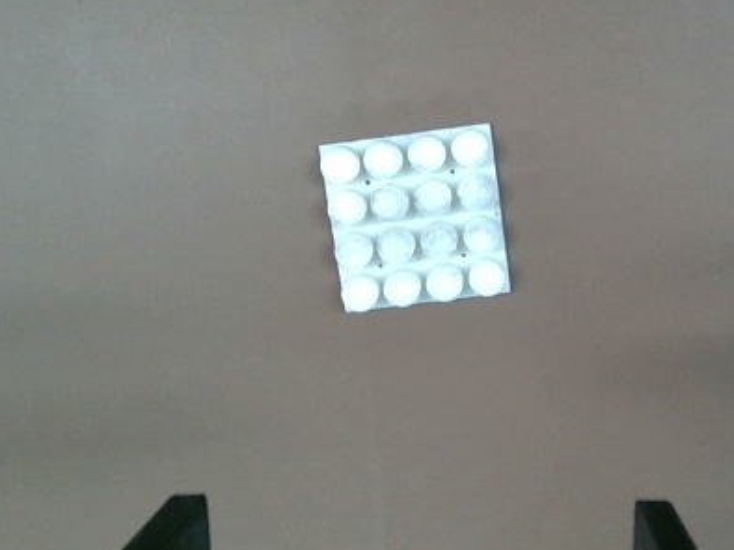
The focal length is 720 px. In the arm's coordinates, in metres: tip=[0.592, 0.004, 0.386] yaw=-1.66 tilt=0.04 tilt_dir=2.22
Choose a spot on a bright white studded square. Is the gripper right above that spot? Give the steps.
Bright white studded square: at (410, 198)
Where the gripper would land: (472, 259)
Offset right in the image ≈ -0.044 m
Offset up in the image ≈ 0.046 m
Image right, in the arm's axes = (cos(yaw), sin(yaw)) = (cos(-1.66), sin(-1.66)) = (-0.089, -0.996)
Image up, in the arm's axes = (-sin(yaw), cos(yaw)) = (0.996, -0.089)
Move = offset right · image right + offset up · image up = -0.044 · (-0.089, -0.996) + 0.046 · (0.996, -0.089) = (0.050, 0.040) m
Goal = tip + move = (0.592, 0.004) + (0.050, 0.040) = (0.642, 0.044) m
Length of the move = √(0.050² + 0.040²) = 0.064 m
Lined up (within 0.02 m)? 0.064 ≥ 0.02, so no
